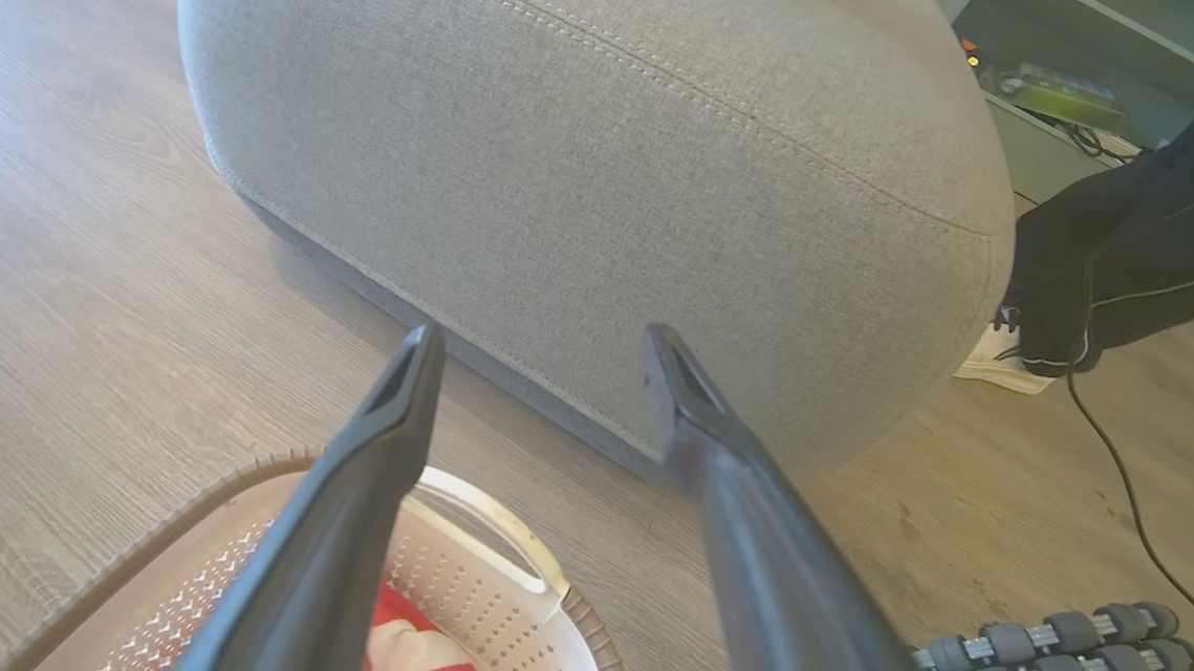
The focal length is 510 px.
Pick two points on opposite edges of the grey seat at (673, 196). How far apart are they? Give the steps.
Real size ~ 54.3 cm
Edge pixels: (239, 196), (1013, 196)
Size in the image = 1013 - 239 = 774 px
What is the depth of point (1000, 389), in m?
0.755
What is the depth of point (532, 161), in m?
0.284
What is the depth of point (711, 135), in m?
0.250
